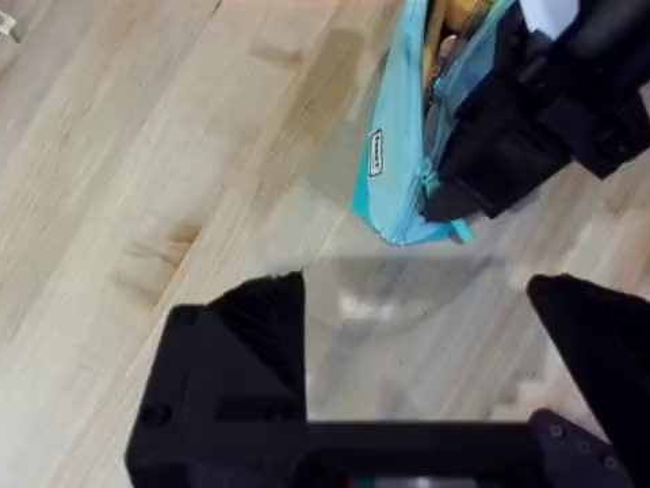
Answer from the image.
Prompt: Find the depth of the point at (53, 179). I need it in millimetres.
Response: 412 millimeters

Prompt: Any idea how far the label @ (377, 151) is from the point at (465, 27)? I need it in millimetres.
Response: 118 millimeters

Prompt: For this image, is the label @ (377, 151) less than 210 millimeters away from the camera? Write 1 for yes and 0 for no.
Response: 0

